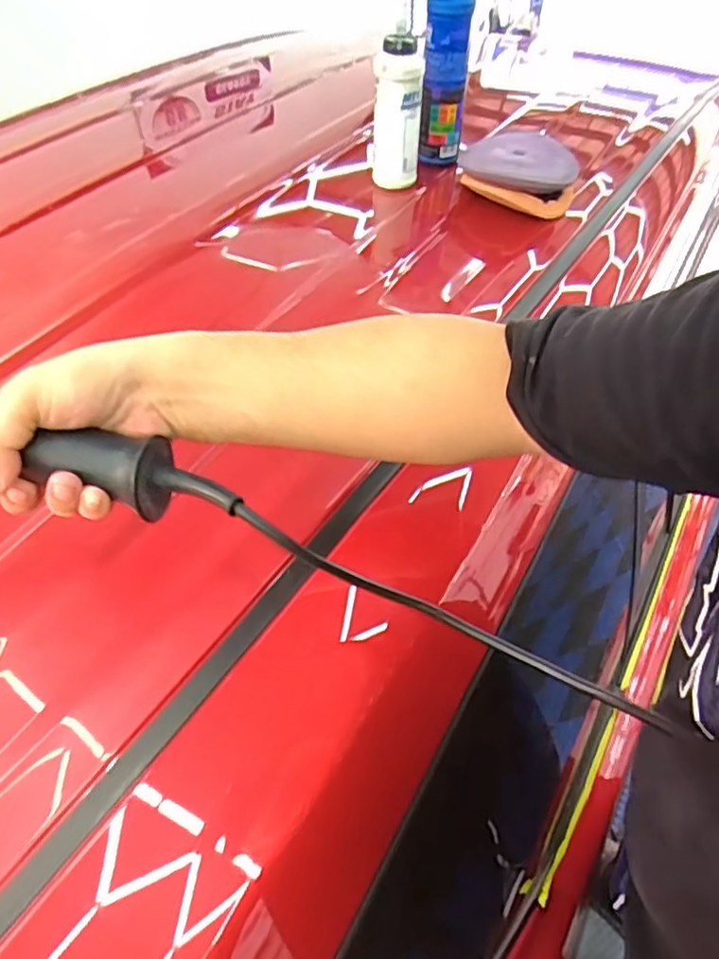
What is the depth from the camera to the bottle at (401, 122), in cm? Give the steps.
Edge pixels: (399, 33), (396, 190)
Physical size across the view ≈ 20.7 cm
Size in pixels = √((399 − 396)² + (190 − 33)²) = 157 px
Focal length ≈ 610 px
Depth = focal length × physical size / size in pixels = 610 × 20.7 / 157 = 80.4 cm
